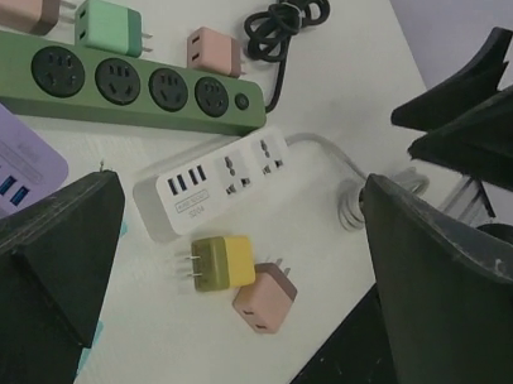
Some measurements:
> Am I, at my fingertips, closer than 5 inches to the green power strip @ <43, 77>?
no
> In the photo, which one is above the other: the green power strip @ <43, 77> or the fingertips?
the green power strip @ <43, 77>
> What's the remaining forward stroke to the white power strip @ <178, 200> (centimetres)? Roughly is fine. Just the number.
11
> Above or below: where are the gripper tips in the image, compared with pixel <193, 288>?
above
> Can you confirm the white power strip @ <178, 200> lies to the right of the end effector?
no
